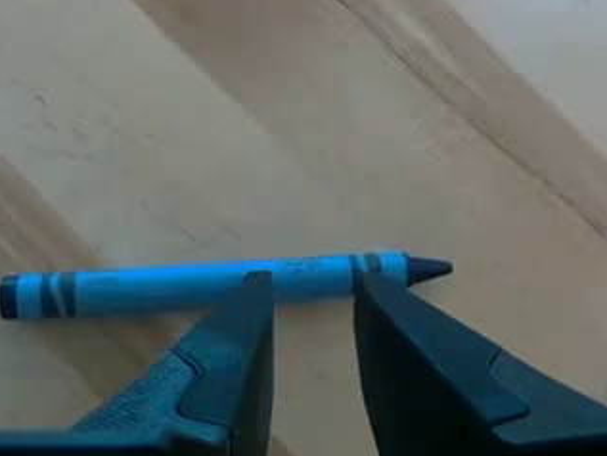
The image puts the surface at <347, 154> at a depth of 14.1 centimetres.
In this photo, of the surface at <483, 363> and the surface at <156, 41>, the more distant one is the surface at <156, 41>.
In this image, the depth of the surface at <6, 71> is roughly 13.0 centimetres.
